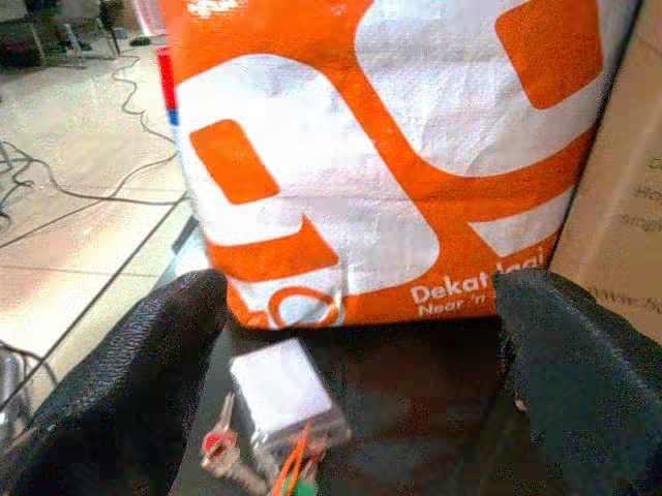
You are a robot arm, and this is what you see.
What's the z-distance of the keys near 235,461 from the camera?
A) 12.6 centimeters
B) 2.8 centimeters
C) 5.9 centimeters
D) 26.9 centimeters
D
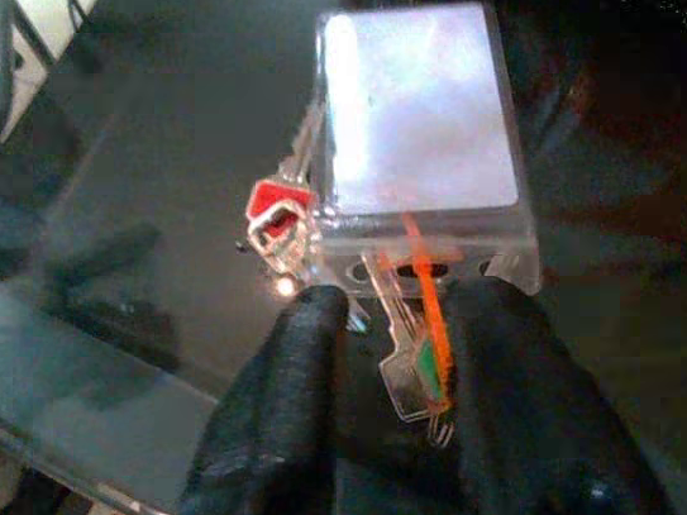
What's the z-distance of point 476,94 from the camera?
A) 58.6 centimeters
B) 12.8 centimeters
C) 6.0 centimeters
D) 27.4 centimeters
B
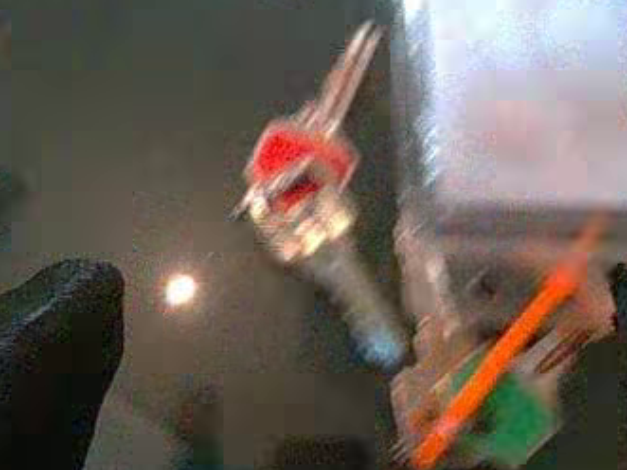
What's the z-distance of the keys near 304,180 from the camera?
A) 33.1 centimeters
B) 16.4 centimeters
B
